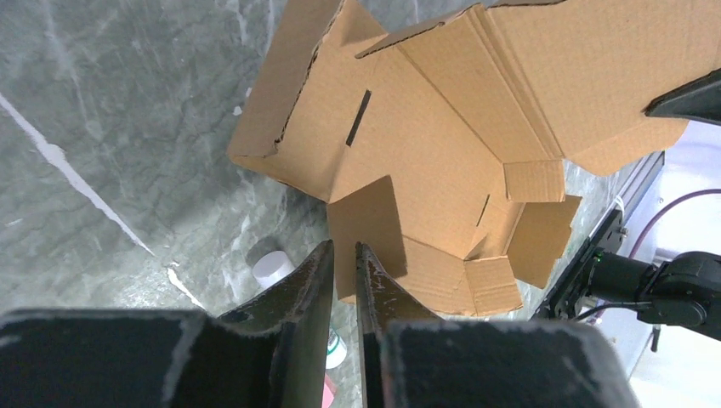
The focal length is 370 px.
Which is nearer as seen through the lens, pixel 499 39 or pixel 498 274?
pixel 499 39

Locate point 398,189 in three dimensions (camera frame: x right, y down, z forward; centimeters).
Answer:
(2.3, -1.0, 22.2)

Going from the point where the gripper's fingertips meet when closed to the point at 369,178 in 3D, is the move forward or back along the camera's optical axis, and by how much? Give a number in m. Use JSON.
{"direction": "forward", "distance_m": 0.052}

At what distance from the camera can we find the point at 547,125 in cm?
23.6

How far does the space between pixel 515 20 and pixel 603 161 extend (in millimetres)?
174

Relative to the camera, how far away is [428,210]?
0.820 feet

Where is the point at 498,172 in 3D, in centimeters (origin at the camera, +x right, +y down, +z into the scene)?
(11.2, -2.8, 29.5)

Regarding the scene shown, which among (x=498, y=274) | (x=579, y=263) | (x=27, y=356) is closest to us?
(x=27, y=356)

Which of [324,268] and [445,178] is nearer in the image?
[324,268]

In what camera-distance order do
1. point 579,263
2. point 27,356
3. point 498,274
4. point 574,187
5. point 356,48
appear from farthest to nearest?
point 579,263
point 574,187
point 498,274
point 356,48
point 27,356

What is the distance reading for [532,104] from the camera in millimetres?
214

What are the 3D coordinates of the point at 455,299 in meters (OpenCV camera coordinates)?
(0.070, 0.068, 0.266)

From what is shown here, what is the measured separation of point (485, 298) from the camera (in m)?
0.283

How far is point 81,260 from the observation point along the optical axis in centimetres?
14.7

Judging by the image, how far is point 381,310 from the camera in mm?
79

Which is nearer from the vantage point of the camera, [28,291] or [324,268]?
[324,268]

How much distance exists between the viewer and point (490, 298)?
0.284m

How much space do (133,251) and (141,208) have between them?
1.9 centimetres

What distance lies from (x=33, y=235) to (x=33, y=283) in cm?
1.9

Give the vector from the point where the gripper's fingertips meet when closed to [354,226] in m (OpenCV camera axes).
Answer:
(0.004, -0.009, 0.009)

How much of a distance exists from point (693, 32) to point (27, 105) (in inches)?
11.60

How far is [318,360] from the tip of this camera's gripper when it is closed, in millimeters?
54

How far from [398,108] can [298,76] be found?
7.2 centimetres

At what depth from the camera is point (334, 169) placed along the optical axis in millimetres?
182

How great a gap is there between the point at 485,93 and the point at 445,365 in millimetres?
206

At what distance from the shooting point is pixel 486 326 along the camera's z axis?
0.034 m

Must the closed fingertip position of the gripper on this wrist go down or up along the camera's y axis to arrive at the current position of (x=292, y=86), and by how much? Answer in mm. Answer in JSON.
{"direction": "up", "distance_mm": 66}
